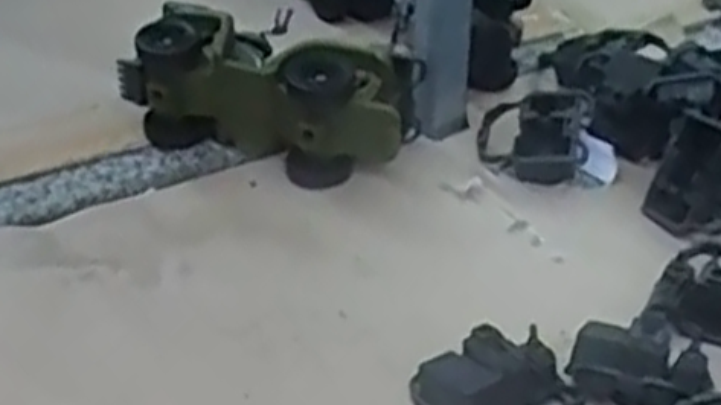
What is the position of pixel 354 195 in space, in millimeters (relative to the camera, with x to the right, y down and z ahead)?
(-4, -5, 712)

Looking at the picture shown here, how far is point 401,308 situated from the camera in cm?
60.9

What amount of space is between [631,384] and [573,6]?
21.17 inches

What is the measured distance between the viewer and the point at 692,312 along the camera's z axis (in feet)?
1.87

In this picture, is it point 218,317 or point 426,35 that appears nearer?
point 218,317

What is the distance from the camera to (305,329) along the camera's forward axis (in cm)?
58.5

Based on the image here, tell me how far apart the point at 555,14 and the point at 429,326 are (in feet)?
1.45

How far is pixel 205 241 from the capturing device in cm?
66.2

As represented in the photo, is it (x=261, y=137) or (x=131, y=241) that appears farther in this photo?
(x=261, y=137)

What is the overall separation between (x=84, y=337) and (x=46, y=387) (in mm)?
40

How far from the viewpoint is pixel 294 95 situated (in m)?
0.71

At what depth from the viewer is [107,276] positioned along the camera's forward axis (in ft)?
2.09

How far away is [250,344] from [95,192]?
0.652 ft

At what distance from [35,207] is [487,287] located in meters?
0.30

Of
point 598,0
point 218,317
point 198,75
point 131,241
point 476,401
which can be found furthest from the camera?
point 598,0

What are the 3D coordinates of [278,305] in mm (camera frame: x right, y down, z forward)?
(-46, 58, 597)

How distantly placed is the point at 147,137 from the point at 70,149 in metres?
0.06

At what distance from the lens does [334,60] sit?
27.08 inches

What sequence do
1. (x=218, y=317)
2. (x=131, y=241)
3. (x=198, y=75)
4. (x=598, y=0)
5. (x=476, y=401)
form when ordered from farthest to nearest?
(x=598, y=0) → (x=198, y=75) → (x=131, y=241) → (x=218, y=317) → (x=476, y=401)

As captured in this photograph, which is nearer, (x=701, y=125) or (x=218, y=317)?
(x=218, y=317)

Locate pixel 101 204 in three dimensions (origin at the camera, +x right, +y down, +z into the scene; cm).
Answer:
(-17.3, 0.1, 70.5)

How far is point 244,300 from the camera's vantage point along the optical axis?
1.976ft

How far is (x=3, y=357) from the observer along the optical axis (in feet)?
1.92
